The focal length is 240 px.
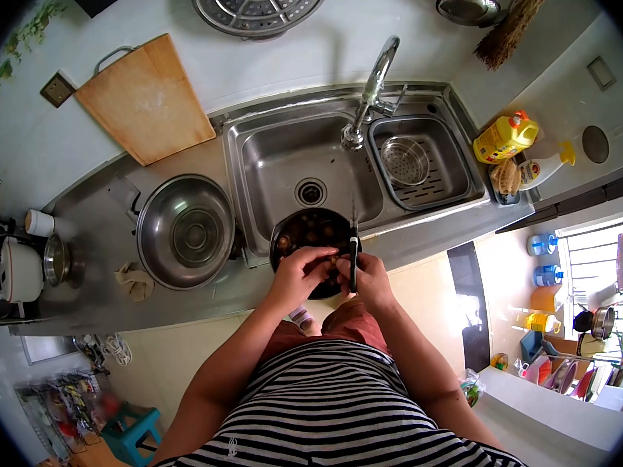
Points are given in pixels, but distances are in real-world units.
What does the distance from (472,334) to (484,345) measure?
0.18 metres

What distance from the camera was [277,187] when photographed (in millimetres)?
788

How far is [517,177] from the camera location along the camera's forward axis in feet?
1.84

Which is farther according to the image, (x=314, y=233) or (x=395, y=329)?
(x=314, y=233)

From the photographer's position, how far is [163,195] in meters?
0.53

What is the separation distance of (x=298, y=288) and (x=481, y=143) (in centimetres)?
71.2

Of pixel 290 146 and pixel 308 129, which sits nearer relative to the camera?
pixel 308 129

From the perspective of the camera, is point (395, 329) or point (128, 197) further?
point (128, 197)

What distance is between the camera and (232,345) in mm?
328

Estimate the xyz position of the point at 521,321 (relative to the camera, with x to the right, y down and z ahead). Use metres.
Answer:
(1.863, 0.783, 1.407)

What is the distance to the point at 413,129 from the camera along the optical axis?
30.90 inches

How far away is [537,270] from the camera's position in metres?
1.39

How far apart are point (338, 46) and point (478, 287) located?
163.1 cm

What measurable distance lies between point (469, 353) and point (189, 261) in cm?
174.6

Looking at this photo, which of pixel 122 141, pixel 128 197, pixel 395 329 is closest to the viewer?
pixel 395 329

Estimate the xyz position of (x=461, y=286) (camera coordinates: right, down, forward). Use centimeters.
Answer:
(98.0, 34.5, 132.3)

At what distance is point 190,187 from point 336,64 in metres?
0.49

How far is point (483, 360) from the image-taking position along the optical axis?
4.070 feet

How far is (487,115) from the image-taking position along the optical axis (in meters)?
0.61

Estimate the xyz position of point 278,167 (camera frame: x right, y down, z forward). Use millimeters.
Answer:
(-113, -225, 800)

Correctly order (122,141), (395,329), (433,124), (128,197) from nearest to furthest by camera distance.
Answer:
(395,329) < (122,141) < (128,197) < (433,124)

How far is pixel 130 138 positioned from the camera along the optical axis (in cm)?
46.0

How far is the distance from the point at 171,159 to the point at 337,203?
55.8cm
